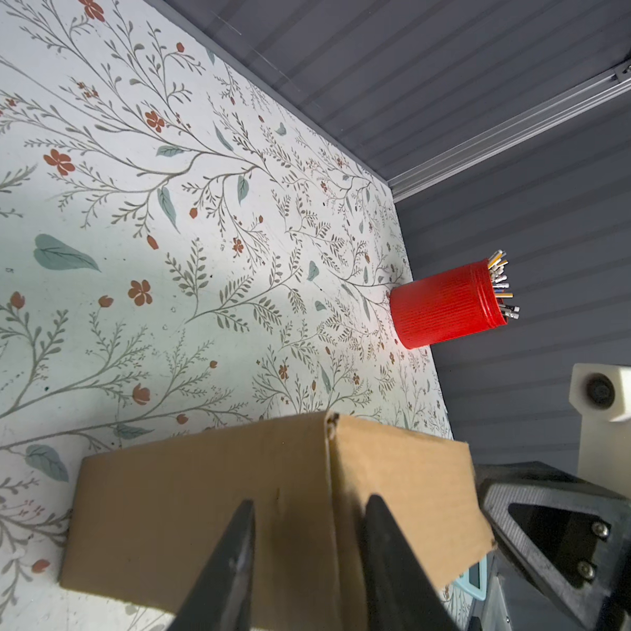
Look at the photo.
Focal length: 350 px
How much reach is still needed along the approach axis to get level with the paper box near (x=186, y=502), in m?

0.021m

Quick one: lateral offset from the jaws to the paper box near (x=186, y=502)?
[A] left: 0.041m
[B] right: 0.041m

[A]

